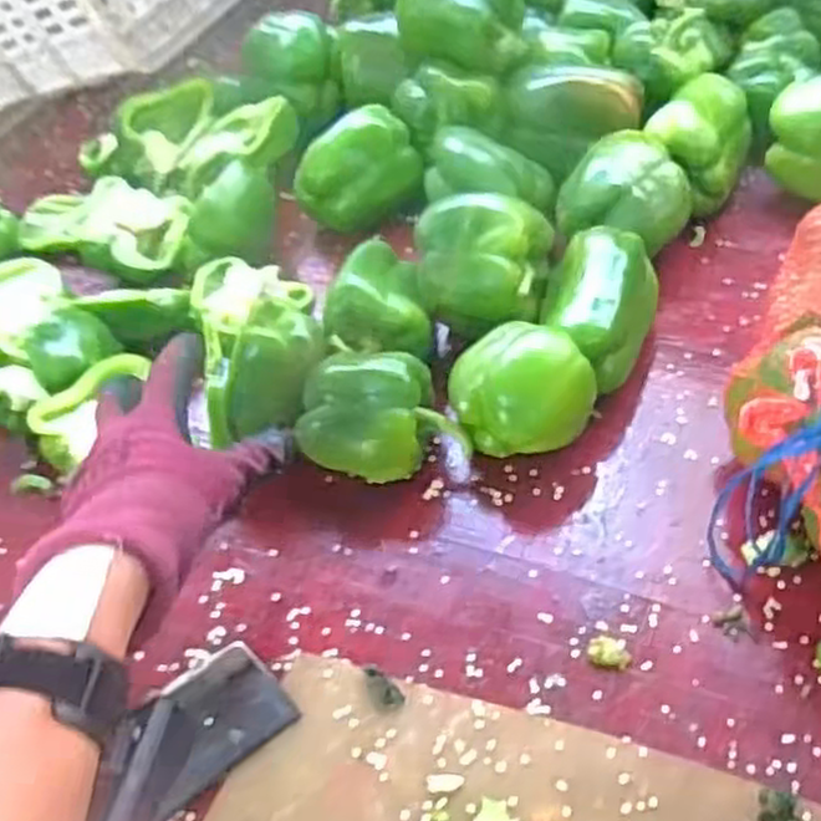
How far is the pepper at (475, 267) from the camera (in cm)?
66.0
